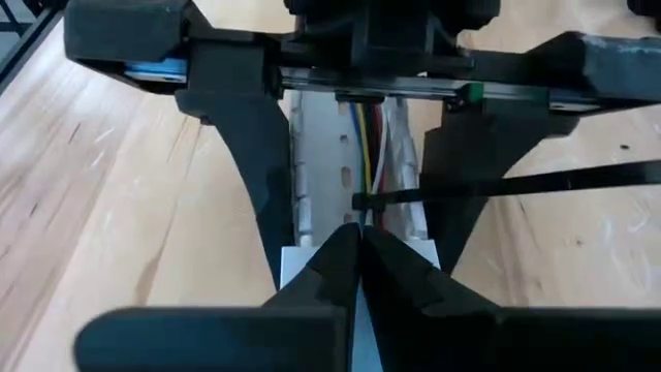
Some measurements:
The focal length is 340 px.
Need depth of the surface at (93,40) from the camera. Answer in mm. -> 71
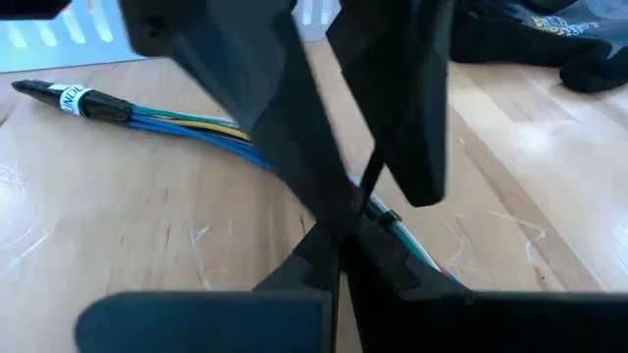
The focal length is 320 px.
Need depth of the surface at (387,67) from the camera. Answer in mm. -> 90
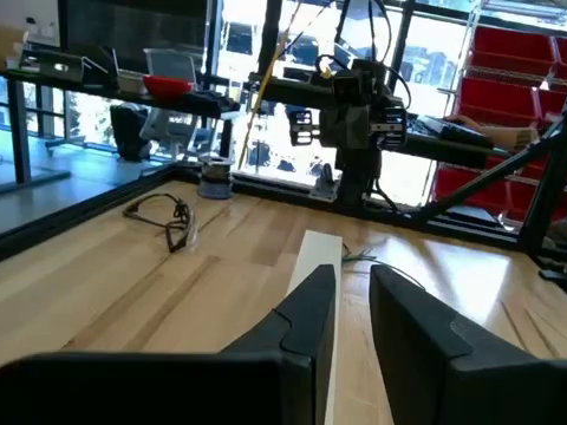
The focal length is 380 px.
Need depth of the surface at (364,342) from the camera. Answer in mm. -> 379
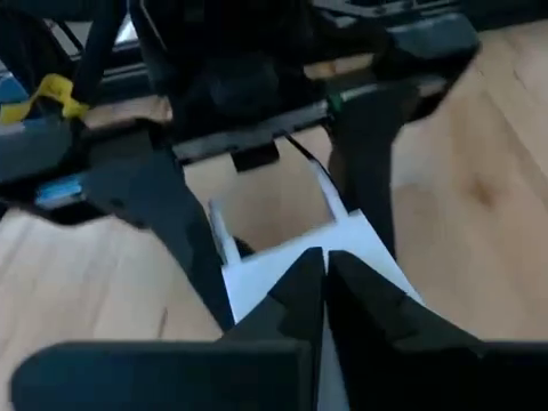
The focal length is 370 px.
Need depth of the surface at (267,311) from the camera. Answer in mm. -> 67
